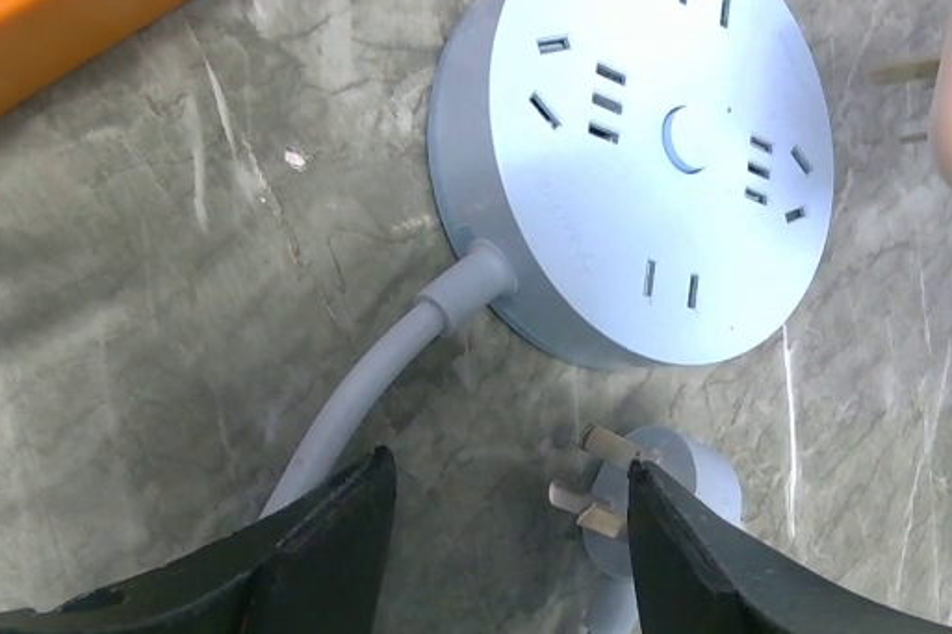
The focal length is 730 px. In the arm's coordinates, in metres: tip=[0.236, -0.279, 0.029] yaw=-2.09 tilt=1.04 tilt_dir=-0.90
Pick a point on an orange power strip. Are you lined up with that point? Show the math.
Orange power strip: at (56, 4)
Where the gripper would land if lowered straight down: (466, 467)
Error right in the image ≈ -0.080 m
Error up in the image ≈ 0.069 m
Image right, in the arm's axes = (cos(yaw), sin(yaw)) = (cos(-2.09), sin(-2.09)) = (-0.496, -0.868)
Image up, in the arm's axes = (-sin(yaw), cos(yaw)) = (0.868, -0.496)
Move = error right * image right + error up * image up = -0.080 * (-0.496, -0.868) + 0.069 * (0.868, -0.496) = (0.100, 0.035) m
Goal = tip + move = (0.236, -0.279) + (0.100, 0.035) = (0.336, -0.244) m
Distance to move = sqrt(0.100^2 + 0.035^2) = 0.106 m
Lined up (within 0.02 m)? 0.106 >= 0.02, so no
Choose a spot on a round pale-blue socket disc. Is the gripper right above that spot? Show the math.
Round pale-blue socket disc: at (639, 141)
Where the gripper would land if lowered straight down: (466, 467)
Error right in the image ≈ 0.023 m
Error up in the image ≈ 0.069 m
Image right, in the arm's axes = (cos(yaw), sin(yaw)) = (cos(-2.09), sin(-2.09)) = (-0.496, -0.868)
Image up, in the arm's axes = (-sin(yaw), cos(yaw)) = (0.868, -0.496)
Move = error right * image right + error up * image up = 0.023 * (-0.496, -0.868) + 0.069 * (0.868, -0.496) = (0.048, -0.054) m
Goal = tip + move = (0.236, -0.279) + (0.048, -0.054) = (0.284, -0.333) m
Distance to move = sqrt(0.048^2 + (-0.054)^2) = 0.072 m
Lined up (within 0.02 m)? 0.072 >= 0.02, so no
